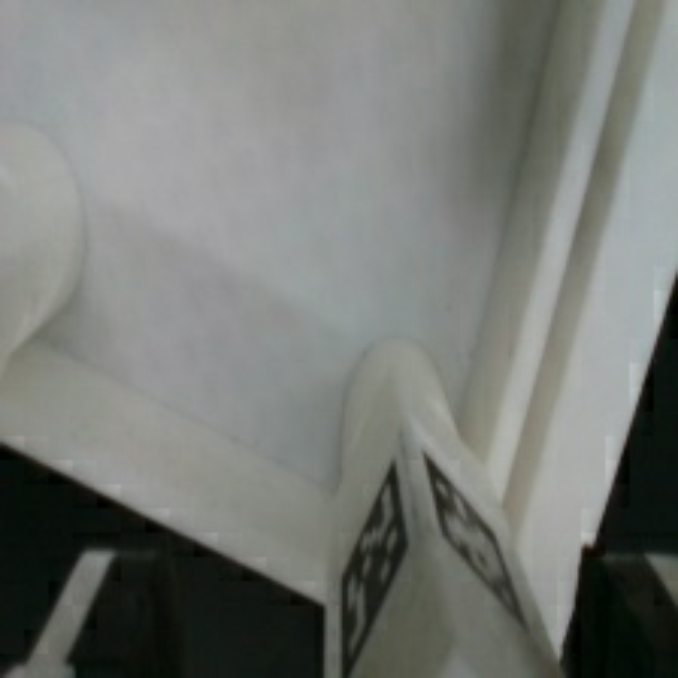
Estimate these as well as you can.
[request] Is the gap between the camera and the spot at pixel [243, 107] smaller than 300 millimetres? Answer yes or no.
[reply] yes
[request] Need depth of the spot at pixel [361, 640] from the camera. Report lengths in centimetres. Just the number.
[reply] 8.7
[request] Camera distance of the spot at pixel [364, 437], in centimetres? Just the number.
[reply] 12.3
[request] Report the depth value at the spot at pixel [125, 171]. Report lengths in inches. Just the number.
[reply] 5.4
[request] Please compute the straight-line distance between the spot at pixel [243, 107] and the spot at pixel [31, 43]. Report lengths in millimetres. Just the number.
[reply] 59
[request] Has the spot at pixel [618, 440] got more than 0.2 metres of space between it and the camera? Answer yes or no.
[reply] no
